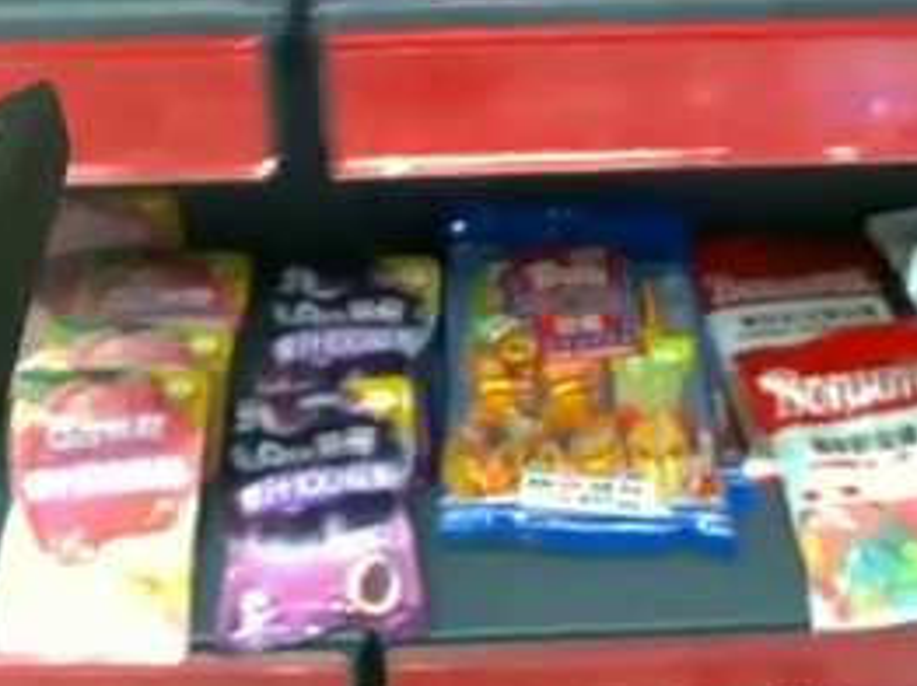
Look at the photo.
The real-world width of the snack packets located at x=589, y=390 is close to 6 in.
The snack packets located at x=589, y=390 appears at a camera distance of 27 in.
